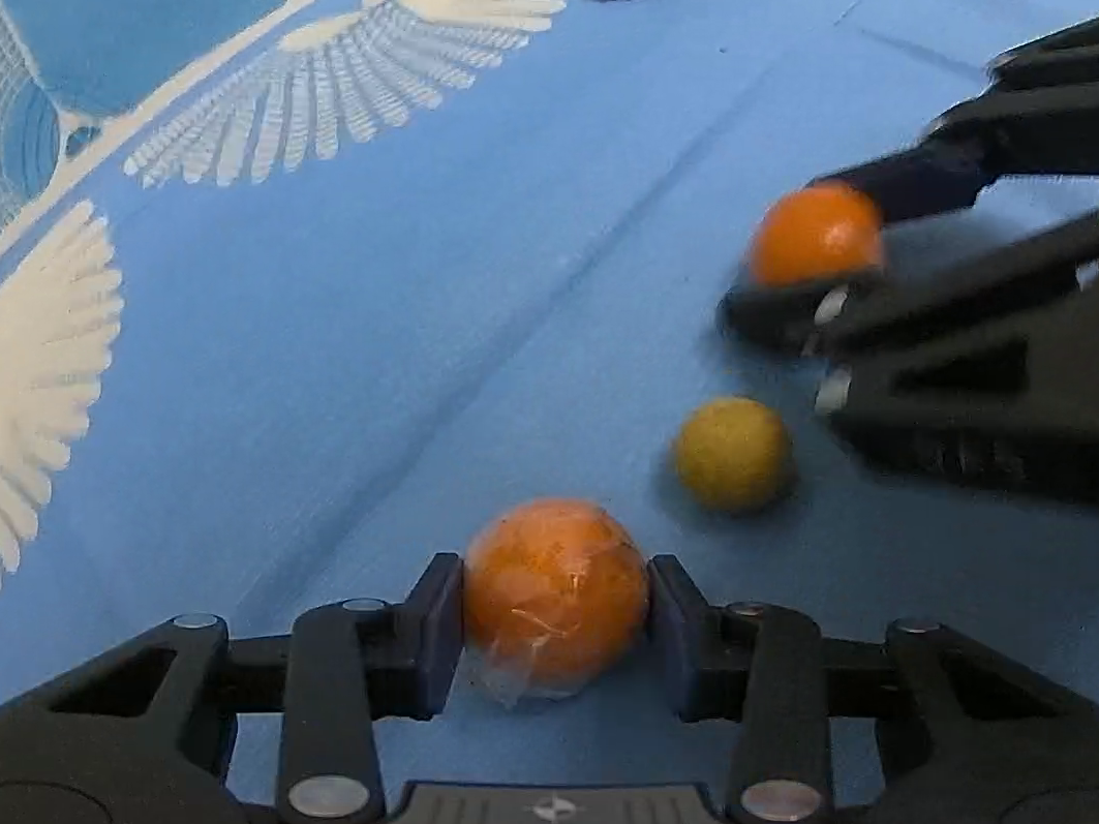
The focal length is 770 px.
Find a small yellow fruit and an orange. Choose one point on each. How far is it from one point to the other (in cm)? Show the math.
Small yellow fruit: at (735, 463), depth ≈ 16.0 cm
Orange: at (821, 230), depth ≈ 17.0 cm
Gap in the image plane ≈ 5.8 cm
Depth gap = 17.0 − 16.0 = 1.0 cm
Straight-line distance = √(gap in the image plane² + depth gap²) = √(5.8² + 1.0²) = 5.9 cm
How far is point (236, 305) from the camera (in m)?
0.255
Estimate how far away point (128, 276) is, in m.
0.284
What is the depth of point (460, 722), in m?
0.158
